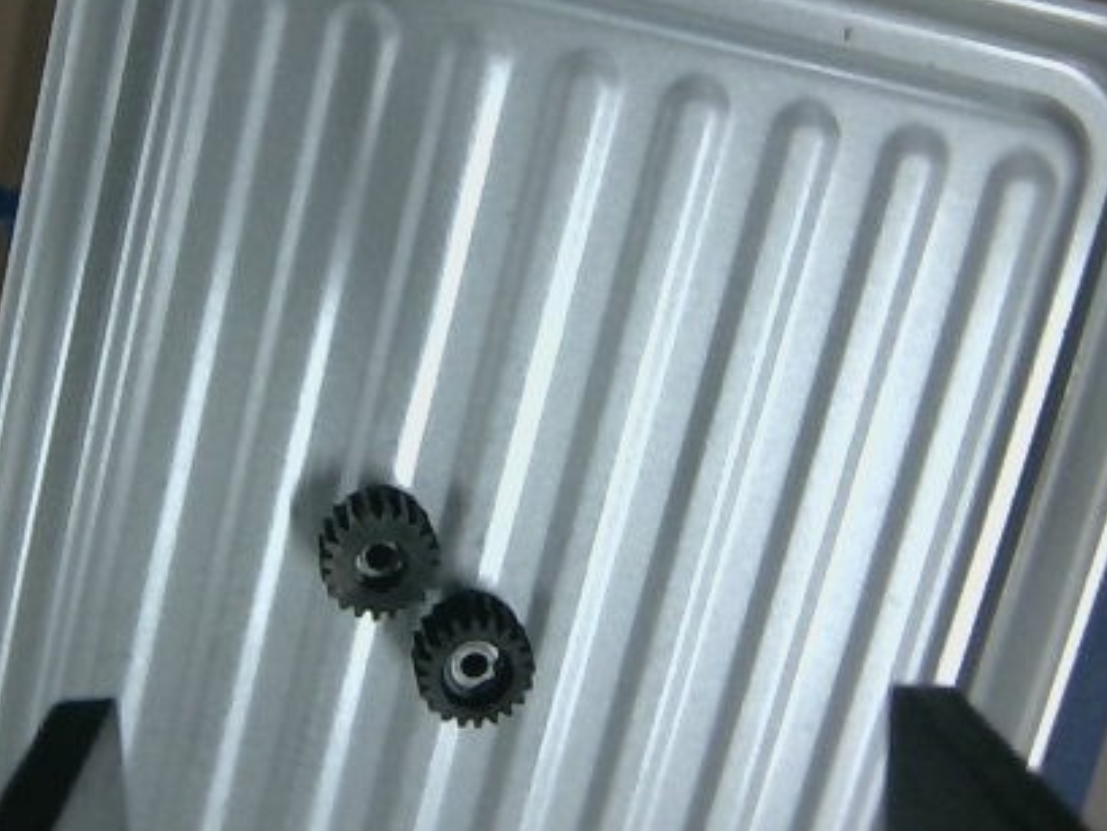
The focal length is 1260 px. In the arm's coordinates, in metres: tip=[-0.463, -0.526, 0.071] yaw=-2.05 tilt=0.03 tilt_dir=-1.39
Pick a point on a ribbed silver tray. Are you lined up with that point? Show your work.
Ribbed silver tray: at (212, 161)
Spot straight below the gripper: (460, 538)
Offset right in the image ≈ -0.043 m
Offset up in the image ≈ 0.071 m
Image right, in the arm's axes = (cos(yaw), sin(yaw)) = (cos(-2.05), sin(-2.05)) = (-0.461, -0.887)
Image up, in the arm's axes = (-sin(yaw), cos(yaw)) = (0.887, -0.461)
Move = offset right * image right + offset up * image up = -0.043 * (-0.461, -0.887) + 0.071 * (0.887, -0.461) = (0.083, 0.005) m
Target = tip + move = (-0.463, -0.526) + (0.083, 0.005) = (-0.380, -0.521) m
Distance to move = sqrt(0.083^2 + 0.005^2) = 0.083 m
Lined up (within 0.02 m)? 0.083 >= 0.02, so no
